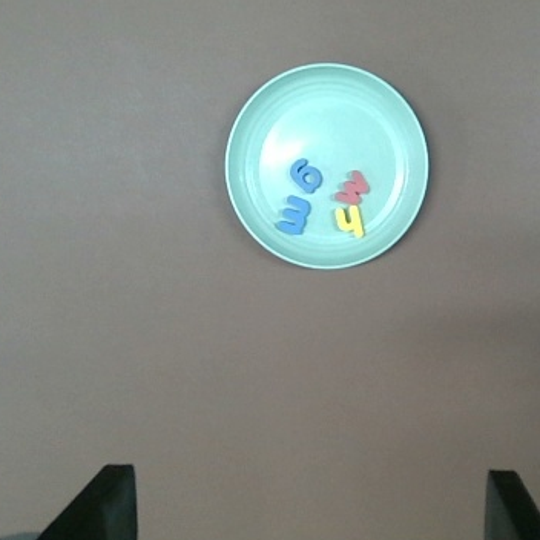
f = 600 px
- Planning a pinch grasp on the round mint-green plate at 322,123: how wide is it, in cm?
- 19.7 cm
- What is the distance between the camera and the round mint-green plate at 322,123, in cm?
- 59.3 cm
